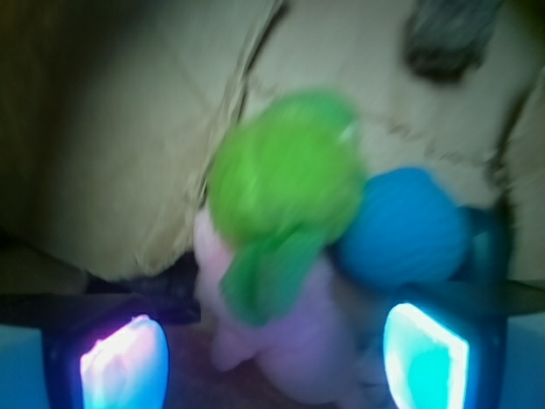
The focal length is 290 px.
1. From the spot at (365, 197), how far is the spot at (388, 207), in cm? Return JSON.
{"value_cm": 0.7}
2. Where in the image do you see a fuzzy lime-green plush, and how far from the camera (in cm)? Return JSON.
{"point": [286, 185], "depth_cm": 6.6}
